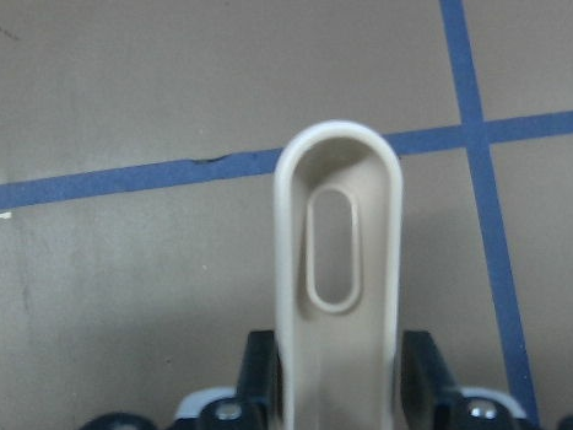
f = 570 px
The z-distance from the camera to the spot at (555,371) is 21.9 centimeters.
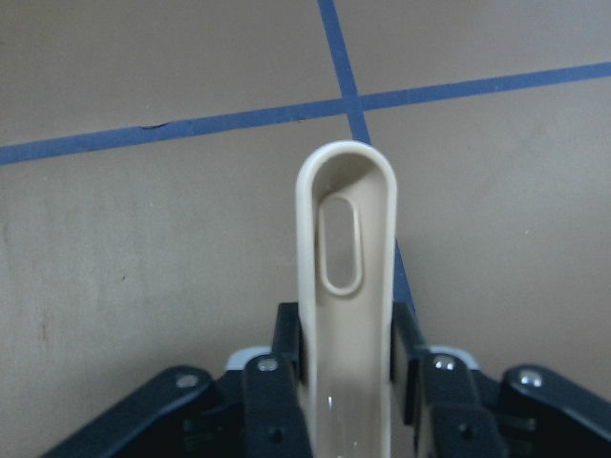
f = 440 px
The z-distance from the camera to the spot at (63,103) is 23.5 centimeters.
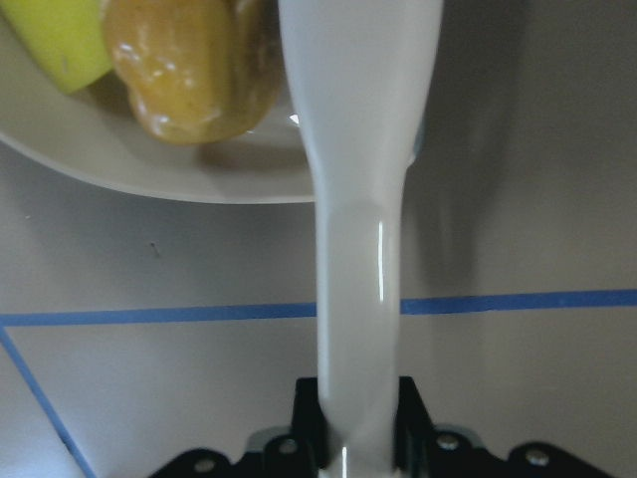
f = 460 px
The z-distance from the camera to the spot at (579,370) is 26.1 centimeters.
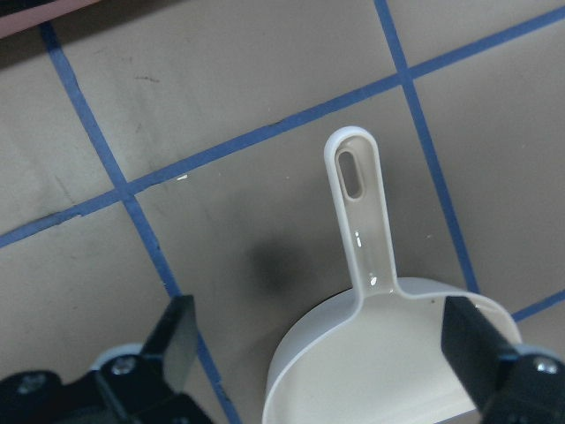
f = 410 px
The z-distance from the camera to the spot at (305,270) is 33.5 centimeters.
